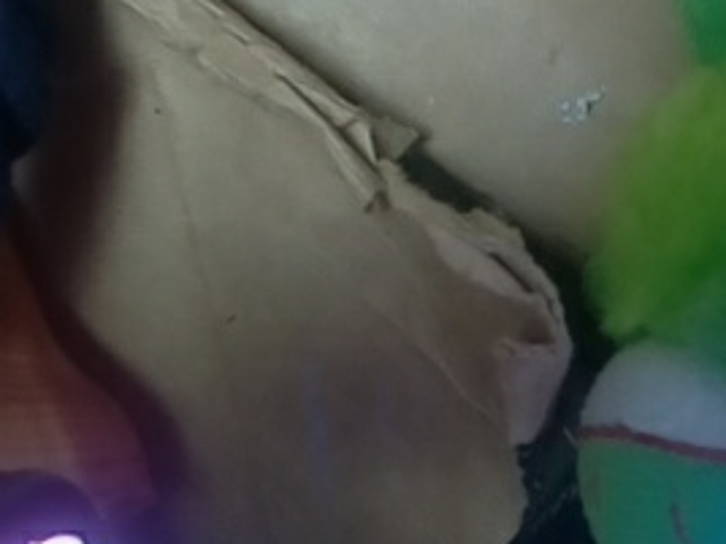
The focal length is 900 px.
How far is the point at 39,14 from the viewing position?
117 mm

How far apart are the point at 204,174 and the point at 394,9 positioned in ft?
0.125

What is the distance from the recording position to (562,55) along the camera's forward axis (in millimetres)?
117

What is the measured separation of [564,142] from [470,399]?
0.134ft

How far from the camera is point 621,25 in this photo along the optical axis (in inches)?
4.50

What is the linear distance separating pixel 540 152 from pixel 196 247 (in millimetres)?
55

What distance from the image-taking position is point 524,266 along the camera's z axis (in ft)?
0.387

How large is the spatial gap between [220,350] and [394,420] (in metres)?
0.030

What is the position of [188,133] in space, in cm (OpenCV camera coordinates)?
(-2.6, -2.1, 13.5)

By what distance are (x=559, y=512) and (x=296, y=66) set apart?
0.076 metres

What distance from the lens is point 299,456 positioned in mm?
145

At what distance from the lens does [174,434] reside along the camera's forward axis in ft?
0.496

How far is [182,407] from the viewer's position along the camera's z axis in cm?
14.9

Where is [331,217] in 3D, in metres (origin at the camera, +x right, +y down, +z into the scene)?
(-0.005, -0.008, 0.131)

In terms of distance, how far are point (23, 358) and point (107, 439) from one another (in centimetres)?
1.8

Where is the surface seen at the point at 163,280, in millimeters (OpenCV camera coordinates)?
(-32, 1, 144)

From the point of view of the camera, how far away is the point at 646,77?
0.378 ft

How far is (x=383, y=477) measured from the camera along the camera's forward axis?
5.59 inches
